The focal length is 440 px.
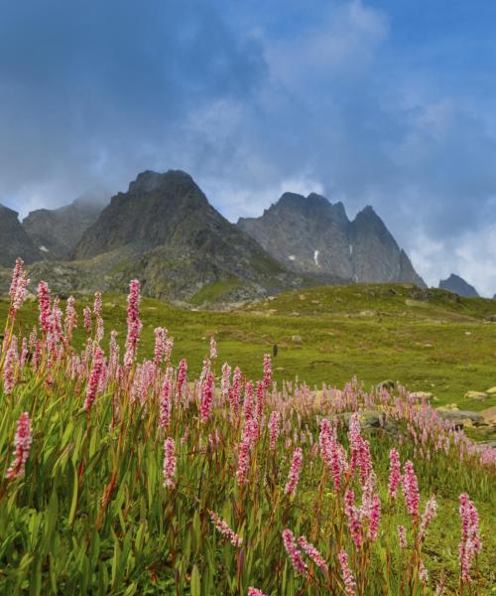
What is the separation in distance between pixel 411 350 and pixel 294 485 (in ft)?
143

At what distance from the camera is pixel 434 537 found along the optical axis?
6.92m

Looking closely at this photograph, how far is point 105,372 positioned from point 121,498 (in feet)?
9.13

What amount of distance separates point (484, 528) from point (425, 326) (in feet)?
191

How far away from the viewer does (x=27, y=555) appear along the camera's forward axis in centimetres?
248

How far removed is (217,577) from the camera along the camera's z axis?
3473 mm

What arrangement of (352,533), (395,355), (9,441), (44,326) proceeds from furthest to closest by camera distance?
(395,355), (44,326), (9,441), (352,533)

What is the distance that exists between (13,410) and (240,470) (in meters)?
2.33

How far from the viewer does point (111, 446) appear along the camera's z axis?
154 inches

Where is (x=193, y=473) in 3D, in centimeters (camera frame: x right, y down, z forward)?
(-56, 181, 453)

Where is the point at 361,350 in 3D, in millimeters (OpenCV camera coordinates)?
(10860, 4979, 41938)

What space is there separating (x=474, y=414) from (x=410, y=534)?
13.1m

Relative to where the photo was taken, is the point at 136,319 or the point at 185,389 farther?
the point at 185,389

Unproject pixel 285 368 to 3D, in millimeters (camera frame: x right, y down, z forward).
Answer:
(2570, 4831, 30297)

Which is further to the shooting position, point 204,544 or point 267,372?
point 267,372

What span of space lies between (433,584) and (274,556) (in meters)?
3.01

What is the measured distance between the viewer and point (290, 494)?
3699 millimetres

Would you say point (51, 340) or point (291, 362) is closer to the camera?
point (51, 340)

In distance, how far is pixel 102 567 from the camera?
9.44ft

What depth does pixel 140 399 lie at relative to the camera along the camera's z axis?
19.7 ft

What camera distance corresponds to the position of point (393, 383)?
2509 cm

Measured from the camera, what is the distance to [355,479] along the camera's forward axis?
345 inches

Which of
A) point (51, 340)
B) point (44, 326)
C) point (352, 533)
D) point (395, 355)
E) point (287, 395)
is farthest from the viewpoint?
point (395, 355)
